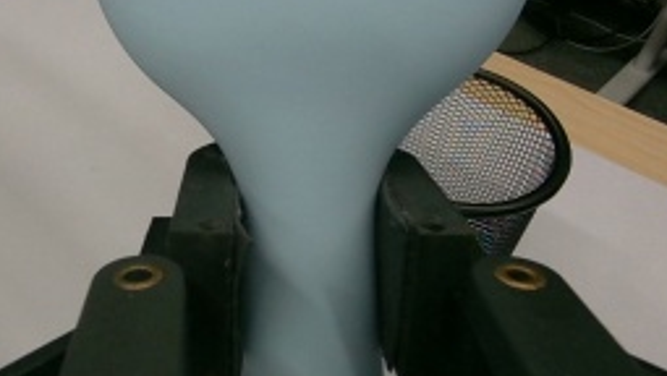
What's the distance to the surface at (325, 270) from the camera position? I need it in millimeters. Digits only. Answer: 81
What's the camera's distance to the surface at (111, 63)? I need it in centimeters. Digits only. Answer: 40.0
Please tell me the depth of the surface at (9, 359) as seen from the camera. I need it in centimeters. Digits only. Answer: 24.3
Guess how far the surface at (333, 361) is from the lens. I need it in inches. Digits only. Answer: 3.3
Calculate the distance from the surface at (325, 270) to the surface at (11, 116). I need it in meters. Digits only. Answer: 0.348
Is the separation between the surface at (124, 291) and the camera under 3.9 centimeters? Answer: no
